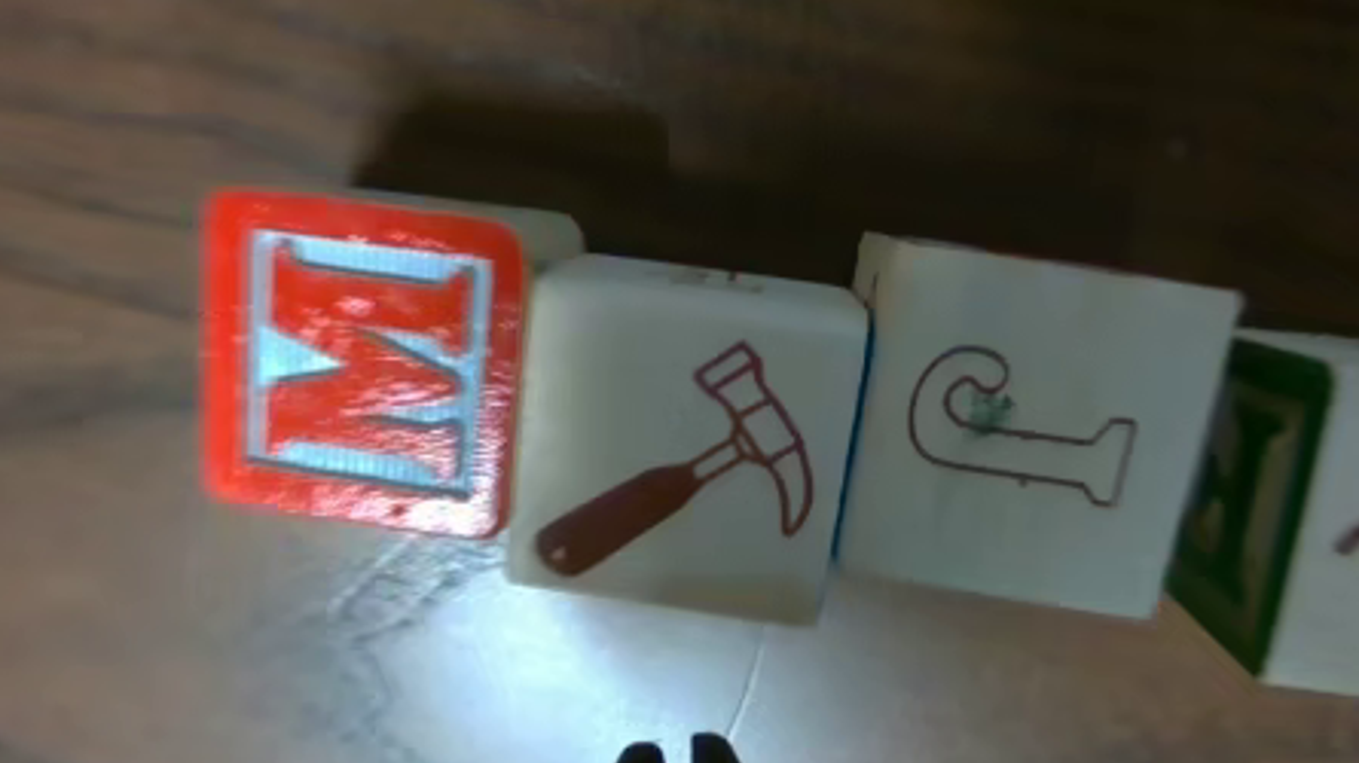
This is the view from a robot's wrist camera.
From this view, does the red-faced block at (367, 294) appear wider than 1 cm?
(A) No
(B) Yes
(B)
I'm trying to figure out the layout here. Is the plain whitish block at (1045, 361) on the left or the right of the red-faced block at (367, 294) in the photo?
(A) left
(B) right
(B)
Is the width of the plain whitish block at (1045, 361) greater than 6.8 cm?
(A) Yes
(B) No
(B)
